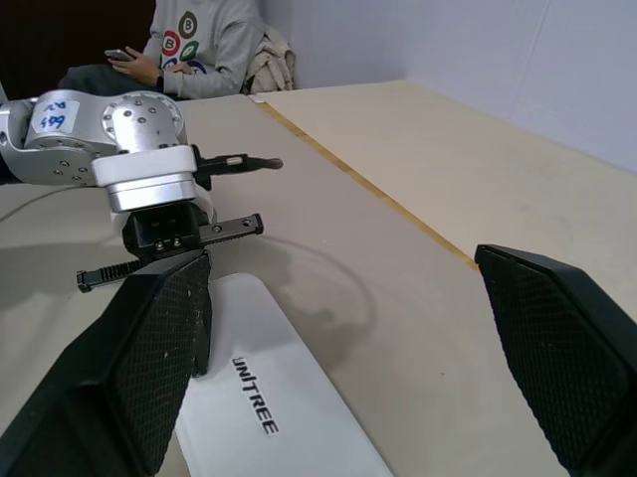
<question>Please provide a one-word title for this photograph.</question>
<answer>Robotics</answer>
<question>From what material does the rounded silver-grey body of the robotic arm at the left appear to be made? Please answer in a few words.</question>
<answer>Metal, seemingly</answer>
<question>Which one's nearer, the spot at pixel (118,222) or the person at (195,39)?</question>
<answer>the spot at pixel (118,222)</answer>
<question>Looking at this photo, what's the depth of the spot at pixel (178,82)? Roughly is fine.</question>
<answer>about 1187 millimeters</answer>
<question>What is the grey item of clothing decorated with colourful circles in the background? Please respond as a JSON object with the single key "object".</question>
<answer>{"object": "sweatshirt"}</answer>
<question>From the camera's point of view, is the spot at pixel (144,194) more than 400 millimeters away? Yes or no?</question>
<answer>no</answer>
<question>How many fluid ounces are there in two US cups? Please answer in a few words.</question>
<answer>16 fluid ounces</answer>
